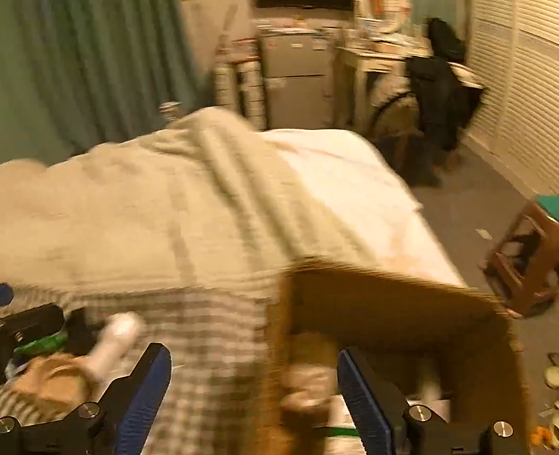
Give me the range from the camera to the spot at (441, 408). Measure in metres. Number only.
0.257
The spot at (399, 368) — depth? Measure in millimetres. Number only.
316
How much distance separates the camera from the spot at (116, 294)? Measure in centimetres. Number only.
38.3
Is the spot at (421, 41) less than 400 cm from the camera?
Yes
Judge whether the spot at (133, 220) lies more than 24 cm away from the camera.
Yes
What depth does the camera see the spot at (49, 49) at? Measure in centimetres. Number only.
141.6
